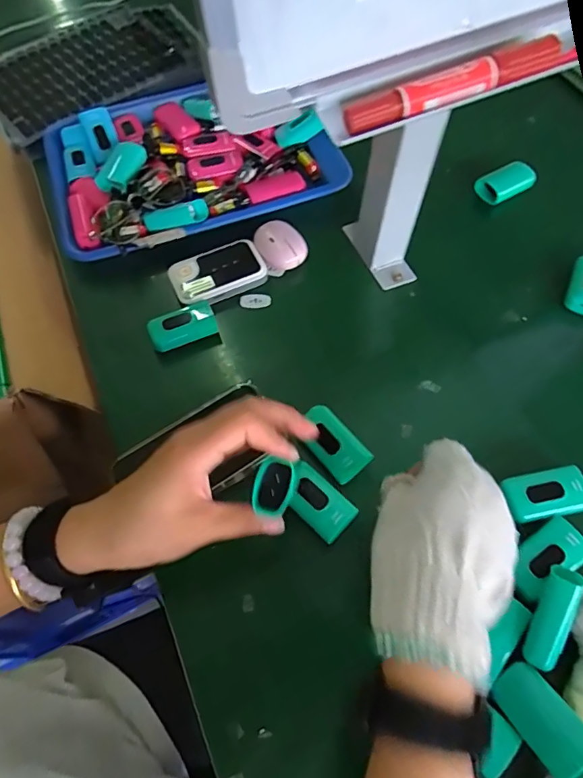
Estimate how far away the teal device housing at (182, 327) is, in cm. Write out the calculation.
Opposite edges: (150, 338), (214, 316)
True size across the line of sight ≈ 6.9 cm
Size in pixels = √((214 − 150)² + (338 − 316)²) = 68 px
Focal length ≈ 480 px
Distance from the camera = focal length × true size ÷ size in pixels = 480 × 6.9 ÷ 68 = 48.7 cm
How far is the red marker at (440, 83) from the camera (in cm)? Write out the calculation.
Opposite edges: (344, 122), (560, 48)
True size across the line of sight ≈ 14.2 cm
Size in pixels = √((560 − 344)² + (122 − 48)²) = 228 px
Distance from the camera = focal length × true size ÷ size in pixels = 480 × 14.2 ÷ 228 = 29.9 cm
